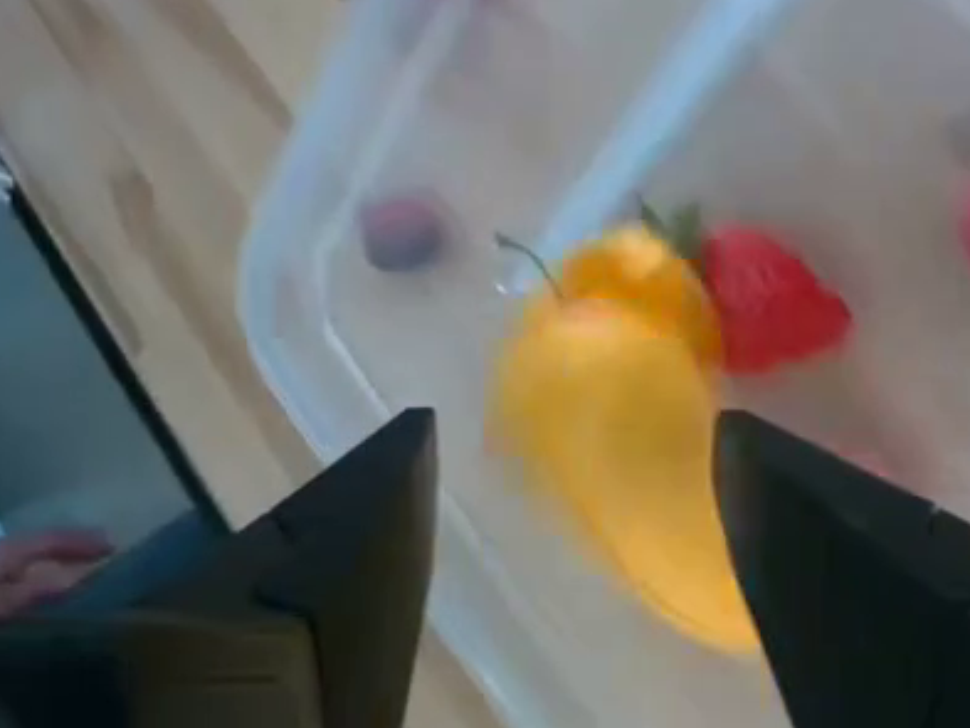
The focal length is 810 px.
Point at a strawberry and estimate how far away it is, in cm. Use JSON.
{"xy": [783, 317], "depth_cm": 18.1}
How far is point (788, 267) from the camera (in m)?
0.182
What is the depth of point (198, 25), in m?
0.305
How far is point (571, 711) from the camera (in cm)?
26.8
